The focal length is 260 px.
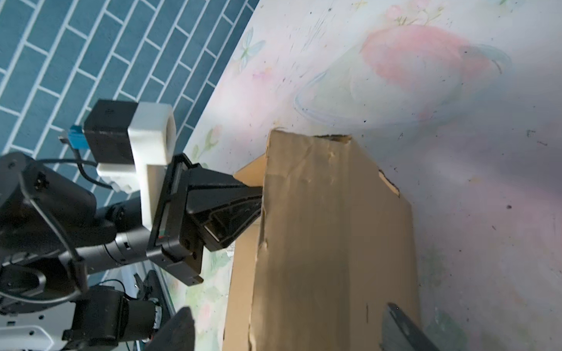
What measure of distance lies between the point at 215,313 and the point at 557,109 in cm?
46.9

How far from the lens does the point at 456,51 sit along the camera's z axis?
0.937ft

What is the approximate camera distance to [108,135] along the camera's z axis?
0.158 m

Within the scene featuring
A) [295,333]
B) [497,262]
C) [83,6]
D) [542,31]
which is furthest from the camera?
[83,6]

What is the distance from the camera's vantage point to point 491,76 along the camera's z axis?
255mm

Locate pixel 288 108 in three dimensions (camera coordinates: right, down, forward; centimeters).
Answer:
(1.5, -10.7, 44.6)

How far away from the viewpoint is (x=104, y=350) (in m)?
0.430

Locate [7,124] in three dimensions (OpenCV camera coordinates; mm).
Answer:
(-537, -95, 516)

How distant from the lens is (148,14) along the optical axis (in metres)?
0.578

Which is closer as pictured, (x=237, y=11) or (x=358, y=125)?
(x=358, y=125)

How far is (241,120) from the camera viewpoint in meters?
0.532

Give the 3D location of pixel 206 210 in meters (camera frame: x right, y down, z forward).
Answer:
(-0.061, 0.027, 0.217)

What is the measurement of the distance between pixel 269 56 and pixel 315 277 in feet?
1.641

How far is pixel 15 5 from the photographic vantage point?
465mm

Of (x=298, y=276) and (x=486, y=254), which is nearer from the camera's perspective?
(x=298, y=276)

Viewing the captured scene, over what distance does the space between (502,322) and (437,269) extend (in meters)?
0.054

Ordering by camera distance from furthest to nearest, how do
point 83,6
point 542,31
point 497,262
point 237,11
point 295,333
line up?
point 237,11
point 83,6
point 542,31
point 497,262
point 295,333

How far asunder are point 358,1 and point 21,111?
2.179 feet

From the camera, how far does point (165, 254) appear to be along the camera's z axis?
0.195 meters

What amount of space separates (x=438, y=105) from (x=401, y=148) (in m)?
0.057

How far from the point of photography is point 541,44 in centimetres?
23.6

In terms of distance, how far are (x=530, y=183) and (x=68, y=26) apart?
29.40 inches
